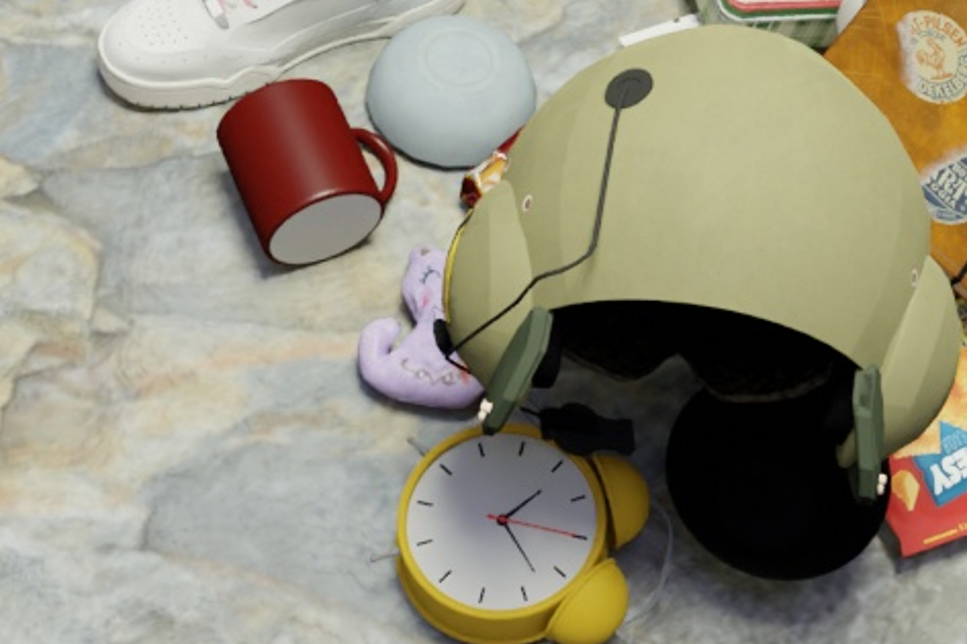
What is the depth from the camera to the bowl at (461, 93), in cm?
115.5
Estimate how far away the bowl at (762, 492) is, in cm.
103.3
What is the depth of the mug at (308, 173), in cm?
109.7
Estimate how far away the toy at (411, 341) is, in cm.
106.6
